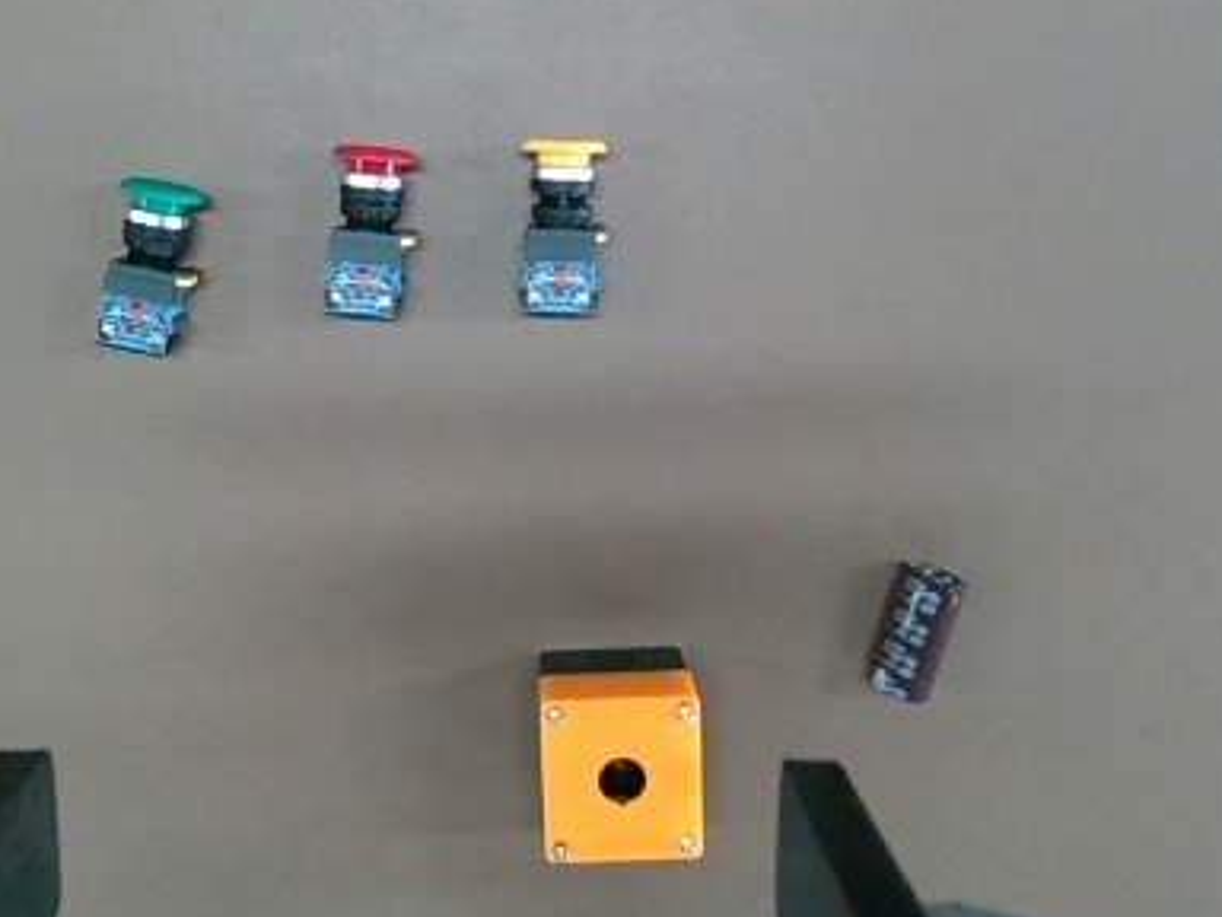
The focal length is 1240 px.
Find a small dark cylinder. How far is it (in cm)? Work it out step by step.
Pixel: (914, 625)
Edge pixels: (891, 698), (934, 568)
Size in pixels = √((934 − 891)² + (698 − 568)²) = 137 px
Physical size ≈ 6.6 cm
Distance = focal length × physical size / size in pixels = 1240 × 6.6 / 137 = 59.7 cm
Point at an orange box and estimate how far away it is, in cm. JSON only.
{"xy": [622, 756], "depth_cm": 55.6}
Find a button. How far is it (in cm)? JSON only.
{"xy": [147, 265], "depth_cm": 56.7}
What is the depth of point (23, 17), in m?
0.58
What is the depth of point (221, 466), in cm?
60.4
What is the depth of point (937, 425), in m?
0.60
